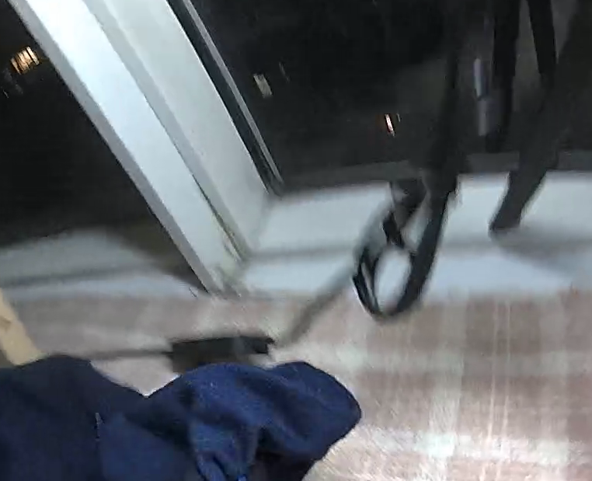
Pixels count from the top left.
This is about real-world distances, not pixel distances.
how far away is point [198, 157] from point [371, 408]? ~14.6 cm
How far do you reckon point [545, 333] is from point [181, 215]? ~18.3 cm
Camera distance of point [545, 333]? ~18.0 cm
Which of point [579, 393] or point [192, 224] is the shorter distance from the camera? point [579, 393]
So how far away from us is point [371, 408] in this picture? ~18.2 cm
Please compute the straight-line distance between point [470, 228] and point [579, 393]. ~10.7 cm
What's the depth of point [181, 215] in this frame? ~24.3 cm
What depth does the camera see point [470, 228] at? ~24.0 cm
